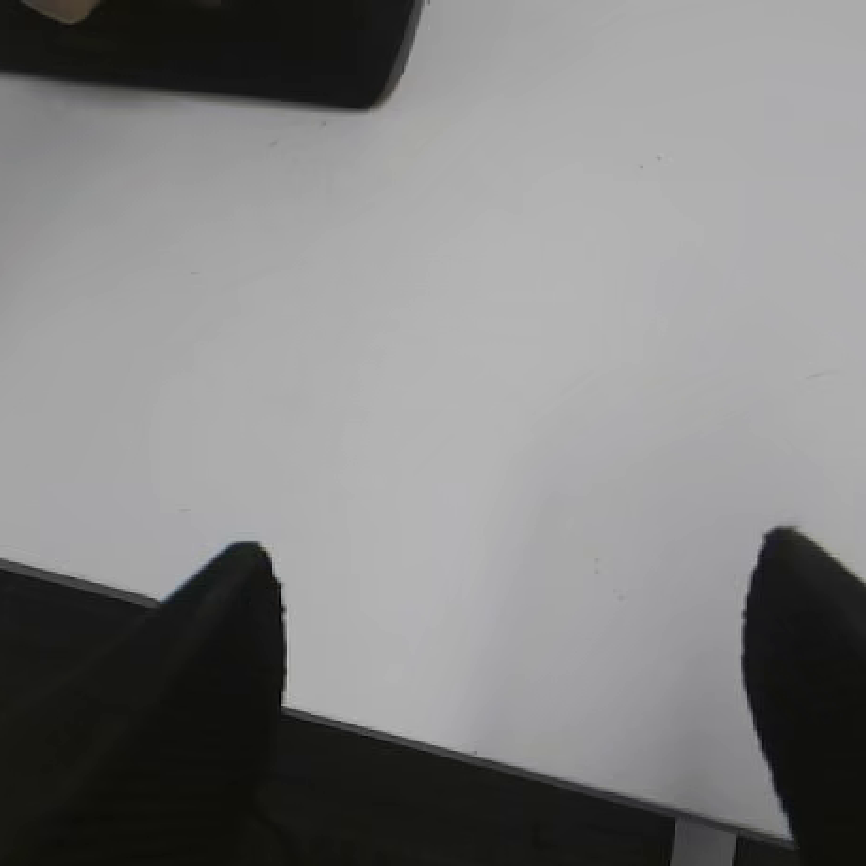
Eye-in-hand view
<question>Does the TCP fall short of the black bag at x=202, y=49 after 69 centimeters along its heading? Write 1 for yes and 0 for no.</question>
<answer>0</answer>
<question>how to center the jaws on the black bag at x=202, y=49? left or right, up or down, how much
(in cm)</question>
<answer>Left 13.7 centimeters; up 5.0 centimeters</answer>
